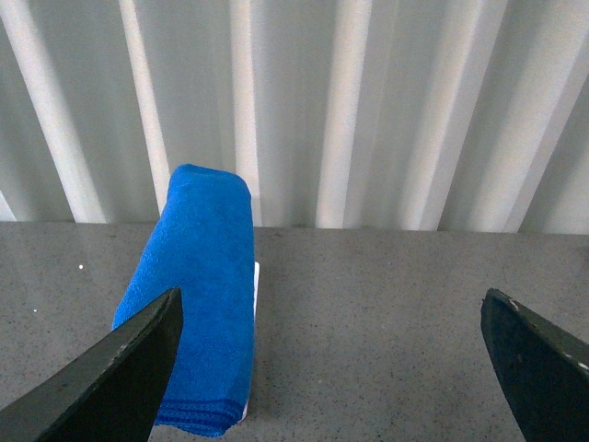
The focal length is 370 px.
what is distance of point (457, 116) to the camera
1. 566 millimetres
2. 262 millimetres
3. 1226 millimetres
1.
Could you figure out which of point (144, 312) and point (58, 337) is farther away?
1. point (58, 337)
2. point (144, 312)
1.
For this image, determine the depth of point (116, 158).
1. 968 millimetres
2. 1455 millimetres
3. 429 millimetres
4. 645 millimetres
4.
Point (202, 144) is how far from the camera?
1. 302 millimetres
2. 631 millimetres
2.
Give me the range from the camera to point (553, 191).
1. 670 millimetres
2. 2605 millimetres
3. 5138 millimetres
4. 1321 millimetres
1.
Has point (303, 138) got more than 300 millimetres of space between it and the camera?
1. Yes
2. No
1.
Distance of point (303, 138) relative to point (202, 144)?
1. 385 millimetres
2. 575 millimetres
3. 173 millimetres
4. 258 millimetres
3.
